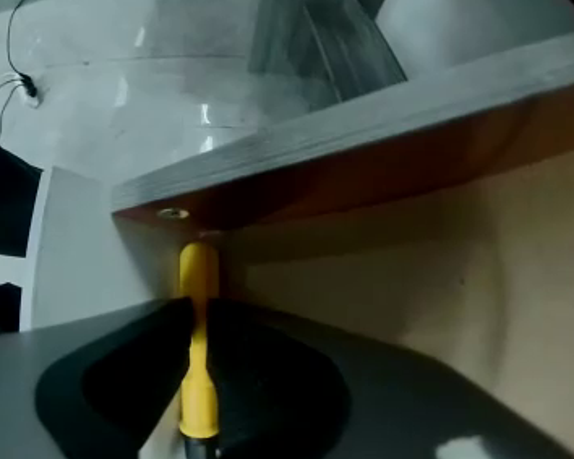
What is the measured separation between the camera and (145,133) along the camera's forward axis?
60.1 cm

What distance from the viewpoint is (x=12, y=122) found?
0.447 metres

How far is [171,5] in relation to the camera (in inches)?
18.25

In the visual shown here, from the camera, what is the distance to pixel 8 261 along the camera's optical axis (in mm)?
461

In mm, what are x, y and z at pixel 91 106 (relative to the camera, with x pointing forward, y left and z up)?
(551, 614, 393)

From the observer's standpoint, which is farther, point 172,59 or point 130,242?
point 172,59

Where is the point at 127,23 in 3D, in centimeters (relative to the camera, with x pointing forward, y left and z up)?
(46.9, 44.5, 63.0)

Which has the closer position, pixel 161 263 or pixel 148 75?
pixel 161 263

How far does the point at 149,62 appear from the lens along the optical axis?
61.9 centimetres

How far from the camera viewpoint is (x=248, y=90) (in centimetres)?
70.0

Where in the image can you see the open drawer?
(467, 258)

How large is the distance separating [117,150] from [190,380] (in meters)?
0.709

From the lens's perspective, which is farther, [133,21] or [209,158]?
[133,21]

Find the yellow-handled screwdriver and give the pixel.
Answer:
[197, 365]

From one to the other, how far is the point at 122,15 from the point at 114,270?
842mm

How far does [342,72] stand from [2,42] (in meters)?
1.151

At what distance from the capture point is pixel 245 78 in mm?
701

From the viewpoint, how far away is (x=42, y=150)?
0.492 meters

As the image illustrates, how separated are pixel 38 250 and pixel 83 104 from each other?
866 mm
